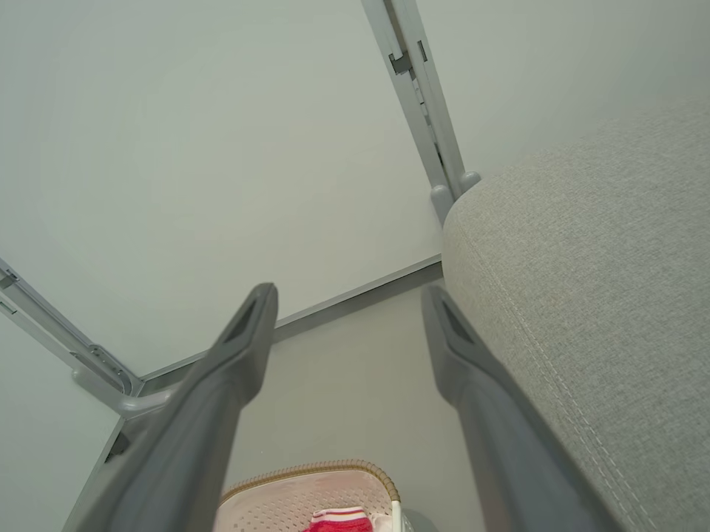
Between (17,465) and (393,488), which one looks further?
(17,465)

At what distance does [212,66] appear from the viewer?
62.2 centimetres

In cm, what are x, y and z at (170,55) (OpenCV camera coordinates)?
(-32.0, -36.6, 60.6)

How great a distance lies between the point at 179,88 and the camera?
635 mm

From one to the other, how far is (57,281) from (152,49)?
1.947 feet

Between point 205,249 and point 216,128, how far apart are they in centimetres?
27.0

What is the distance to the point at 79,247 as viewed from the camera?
2.571 ft

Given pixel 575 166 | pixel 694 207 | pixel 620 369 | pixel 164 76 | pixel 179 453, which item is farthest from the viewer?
pixel 164 76

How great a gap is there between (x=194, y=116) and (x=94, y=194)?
0.283m

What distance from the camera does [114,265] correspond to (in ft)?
2.665

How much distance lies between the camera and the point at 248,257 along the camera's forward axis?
824mm

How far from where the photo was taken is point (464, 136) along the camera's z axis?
71.1cm

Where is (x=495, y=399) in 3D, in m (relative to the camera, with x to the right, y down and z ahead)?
(0.028, 0.027, 0.074)

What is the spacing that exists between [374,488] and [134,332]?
770 mm

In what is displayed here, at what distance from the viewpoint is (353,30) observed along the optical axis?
0.612 meters

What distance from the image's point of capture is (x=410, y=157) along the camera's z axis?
0.728 meters

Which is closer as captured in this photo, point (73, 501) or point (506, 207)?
point (506, 207)

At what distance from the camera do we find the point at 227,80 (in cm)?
63.6

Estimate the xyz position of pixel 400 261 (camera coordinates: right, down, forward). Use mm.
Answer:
(105, -10, 852)

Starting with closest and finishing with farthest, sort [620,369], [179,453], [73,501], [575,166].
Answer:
1. [179,453]
2. [620,369]
3. [575,166]
4. [73,501]

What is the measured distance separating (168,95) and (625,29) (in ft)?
2.659

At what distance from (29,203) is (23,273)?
0.654ft
